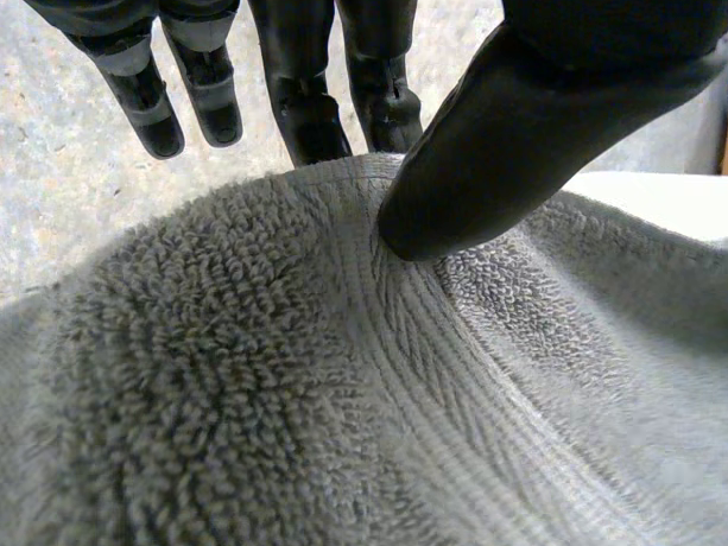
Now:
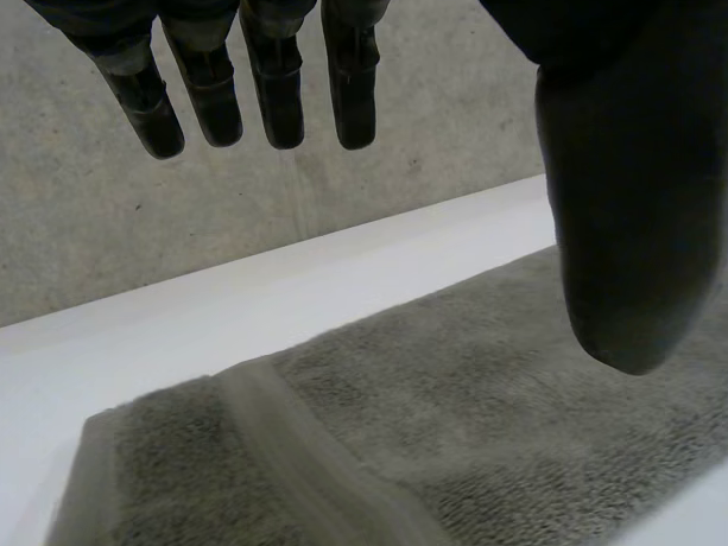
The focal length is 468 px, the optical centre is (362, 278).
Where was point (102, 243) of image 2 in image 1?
[72, 231]
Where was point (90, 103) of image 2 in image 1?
[67, 67]
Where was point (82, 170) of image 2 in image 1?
[53, 144]
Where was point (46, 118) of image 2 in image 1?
[12, 79]
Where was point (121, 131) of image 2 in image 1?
[102, 102]
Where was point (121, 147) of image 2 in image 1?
[101, 121]
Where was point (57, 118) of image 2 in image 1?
[25, 80]
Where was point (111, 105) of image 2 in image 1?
[91, 71]
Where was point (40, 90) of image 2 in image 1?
[6, 45]
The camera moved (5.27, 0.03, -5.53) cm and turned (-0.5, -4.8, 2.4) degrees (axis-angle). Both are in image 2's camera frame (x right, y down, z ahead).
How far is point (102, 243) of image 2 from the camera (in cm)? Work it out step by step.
Same point in image 1: (72, 231)
Lens distortion: small
Without the rotation = (72, 231) rotated by (0.5, 4.8, -2.4) degrees = (122, 240)
Shift in x = 122 - 102 = 20 px
Pixels from centre = 122 - 362 = -240 px
Depth = (focal length · move right - pixels from centre · move ahead) / shift = (468 · 5.27 - (-240) · (-5.53)) / 20 = (2466.36 - 1327.2) / 20 = 1139.16 / 20 = 57.0 cm
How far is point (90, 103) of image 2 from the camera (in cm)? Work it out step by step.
Same point in image 1: (67, 67)
Lens distortion: small
Without the rotation = (67, 67) rotated by (0.5, 4.8, -2.4) degrees = (110, 84)
Shift in x = 110 - 90 = 20 px
Pixels from centre = 110 - 362 = -252 px
Depth = (focal length · move right - pixels from centre · move ahead) / shift = (468 · 5.27 - (-252) · (-5.53)) / 20 = (2466.36 - 1393.56) / 20 = 1072.8 / 20 = 53.6 cm
